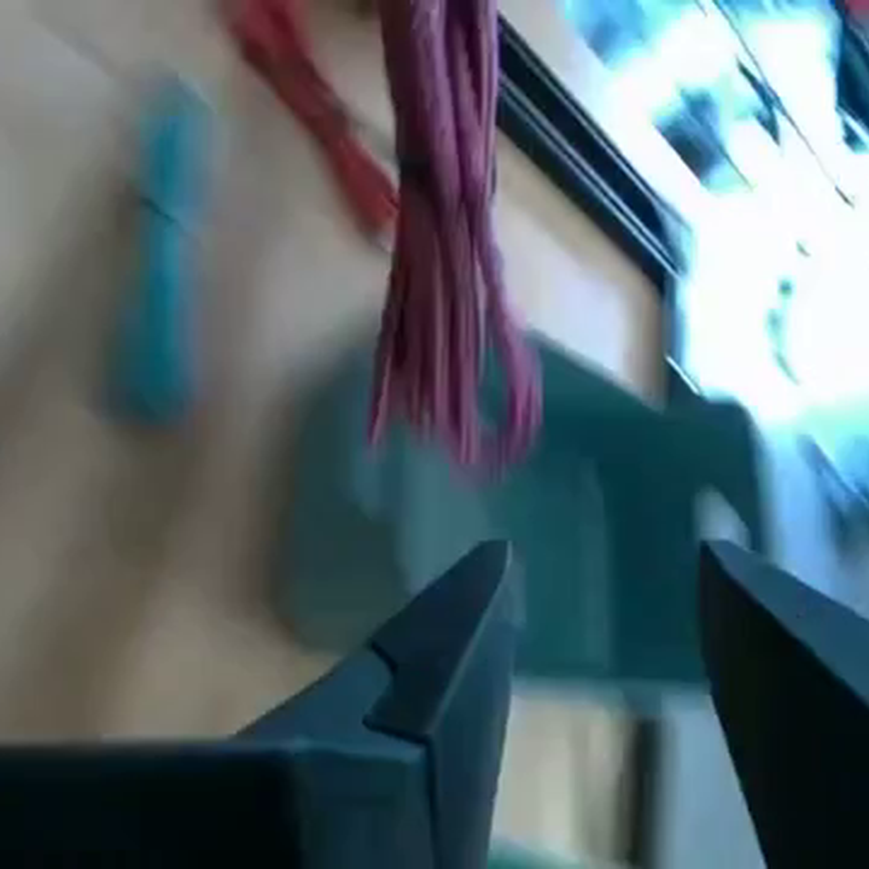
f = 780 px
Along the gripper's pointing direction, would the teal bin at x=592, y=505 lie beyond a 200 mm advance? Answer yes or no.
Yes
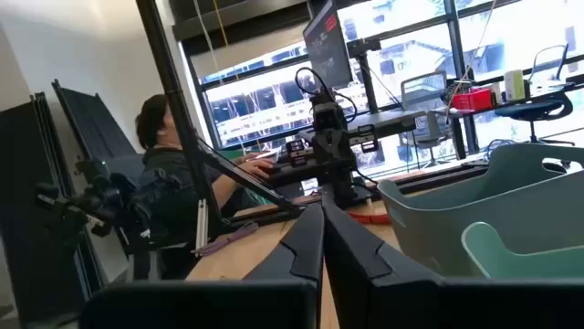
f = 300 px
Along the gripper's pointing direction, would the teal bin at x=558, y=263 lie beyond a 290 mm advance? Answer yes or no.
No
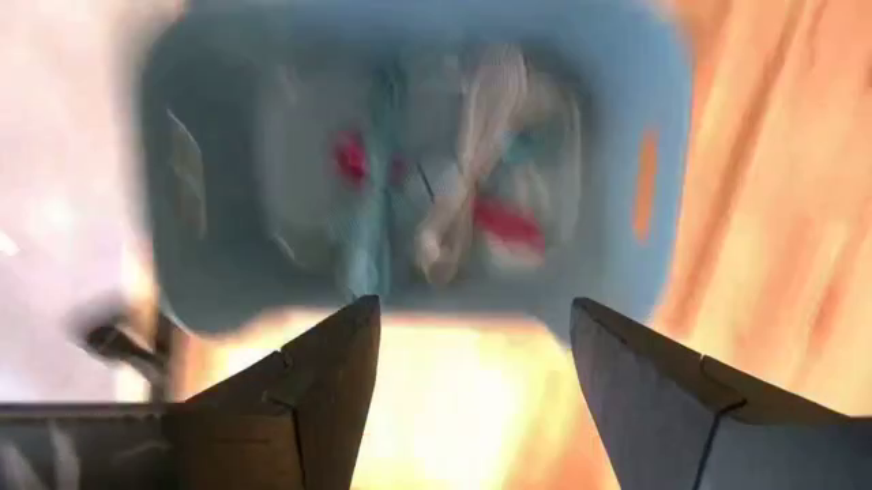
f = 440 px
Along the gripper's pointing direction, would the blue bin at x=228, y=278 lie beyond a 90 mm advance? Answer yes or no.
Yes
